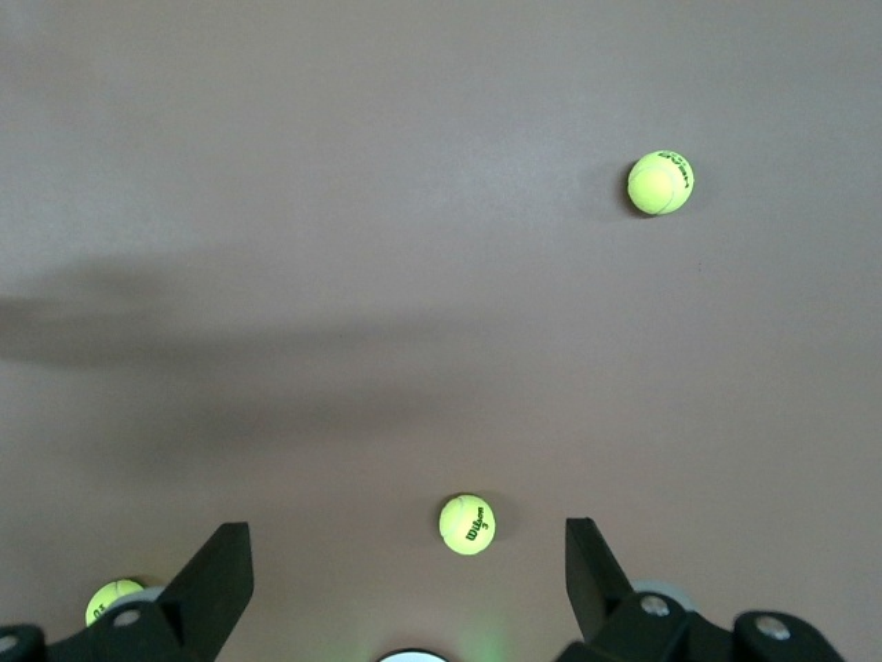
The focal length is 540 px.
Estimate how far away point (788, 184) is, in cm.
60.7
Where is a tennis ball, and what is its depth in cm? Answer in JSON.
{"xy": [659, 179], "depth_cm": 55.5}
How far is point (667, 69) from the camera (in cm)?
58.7
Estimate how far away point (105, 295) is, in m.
0.641
